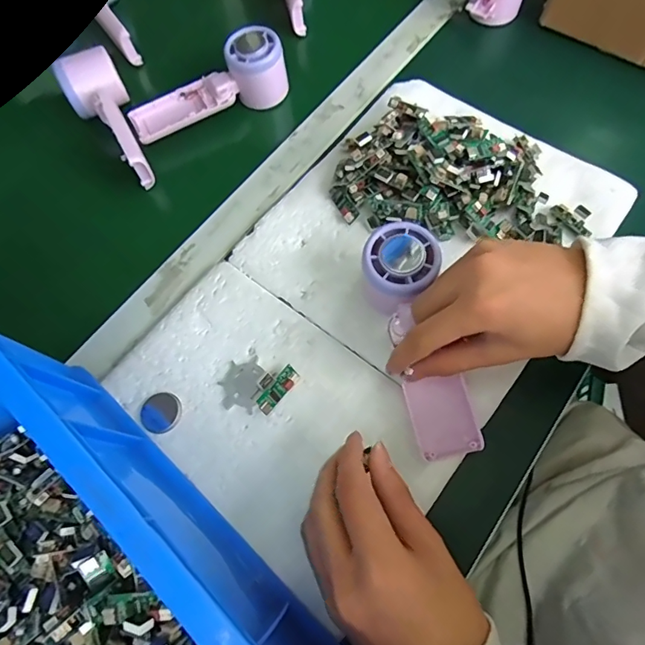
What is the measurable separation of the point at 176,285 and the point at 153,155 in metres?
0.163

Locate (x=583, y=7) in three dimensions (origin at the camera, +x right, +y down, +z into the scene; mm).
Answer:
(259, -312, 453)

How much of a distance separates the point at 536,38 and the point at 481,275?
1.281ft

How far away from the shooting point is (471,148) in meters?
0.383

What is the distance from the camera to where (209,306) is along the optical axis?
0.377 metres

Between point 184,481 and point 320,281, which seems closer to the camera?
point 184,481

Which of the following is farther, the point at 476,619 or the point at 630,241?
the point at 630,241

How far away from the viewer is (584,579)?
33.4cm

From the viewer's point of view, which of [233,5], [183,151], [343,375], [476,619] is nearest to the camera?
[476,619]

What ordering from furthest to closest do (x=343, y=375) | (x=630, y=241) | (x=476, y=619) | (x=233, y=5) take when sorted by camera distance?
(x=233, y=5) > (x=343, y=375) > (x=630, y=241) > (x=476, y=619)

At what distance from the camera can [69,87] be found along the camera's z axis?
1.478 feet

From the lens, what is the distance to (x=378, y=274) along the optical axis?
322mm

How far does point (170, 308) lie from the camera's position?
38.8cm

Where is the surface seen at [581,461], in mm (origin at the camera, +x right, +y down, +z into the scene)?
(259, 139, 458)

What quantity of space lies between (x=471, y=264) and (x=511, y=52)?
375 millimetres

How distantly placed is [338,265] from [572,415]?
0.306 m

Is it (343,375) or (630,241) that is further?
(343,375)

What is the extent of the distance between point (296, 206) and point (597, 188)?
26.3cm

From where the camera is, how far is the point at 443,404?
321mm

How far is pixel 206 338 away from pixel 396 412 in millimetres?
161

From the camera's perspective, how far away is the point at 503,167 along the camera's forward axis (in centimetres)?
38.3

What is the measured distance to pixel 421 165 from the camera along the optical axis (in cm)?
37.8

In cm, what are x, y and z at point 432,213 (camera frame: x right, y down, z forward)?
(9.1, -9.0, 37.9)
